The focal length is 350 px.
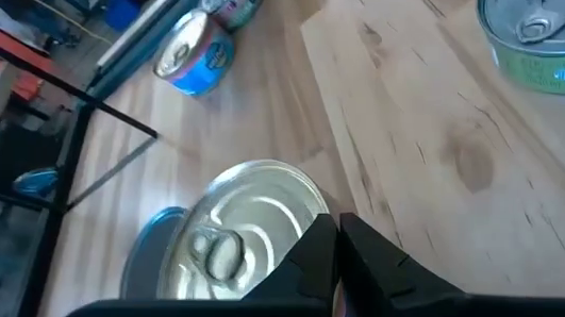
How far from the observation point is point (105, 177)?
1.492ft

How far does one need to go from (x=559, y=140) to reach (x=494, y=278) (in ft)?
0.220

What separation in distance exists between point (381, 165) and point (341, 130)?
44 mm

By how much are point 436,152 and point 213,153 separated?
201 mm

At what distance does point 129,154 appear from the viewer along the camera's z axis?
44.0cm

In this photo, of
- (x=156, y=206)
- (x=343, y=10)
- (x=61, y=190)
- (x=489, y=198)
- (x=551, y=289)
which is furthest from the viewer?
(x=61, y=190)

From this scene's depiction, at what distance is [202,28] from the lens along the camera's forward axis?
349 millimetres

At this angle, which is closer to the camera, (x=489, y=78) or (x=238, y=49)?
(x=489, y=78)

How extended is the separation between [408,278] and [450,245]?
0.107 m

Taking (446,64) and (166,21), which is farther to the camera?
(166,21)

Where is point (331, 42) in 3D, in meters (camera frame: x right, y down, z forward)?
(0.040, -0.093, 0.278)

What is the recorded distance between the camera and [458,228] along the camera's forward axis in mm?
154

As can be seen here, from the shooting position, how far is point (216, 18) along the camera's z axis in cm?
38.2

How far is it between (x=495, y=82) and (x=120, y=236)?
356 millimetres

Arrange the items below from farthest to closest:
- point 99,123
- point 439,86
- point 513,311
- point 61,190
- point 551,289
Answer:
point 99,123 → point 61,190 → point 439,86 → point 551,289 → point 513,311

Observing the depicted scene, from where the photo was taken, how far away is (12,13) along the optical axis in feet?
13.596

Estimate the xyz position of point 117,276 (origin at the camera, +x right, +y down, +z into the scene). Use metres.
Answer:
(-0.155, 0.111, 0.331)

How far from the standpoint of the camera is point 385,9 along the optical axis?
25.3 cm

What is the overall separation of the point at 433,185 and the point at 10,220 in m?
3.896

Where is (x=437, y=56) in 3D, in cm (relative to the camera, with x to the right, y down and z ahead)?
(9.4, -6.2, 20.4)

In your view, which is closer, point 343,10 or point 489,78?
point 489,78

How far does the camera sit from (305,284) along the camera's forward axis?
62mm

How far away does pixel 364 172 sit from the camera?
20.2 centimetres
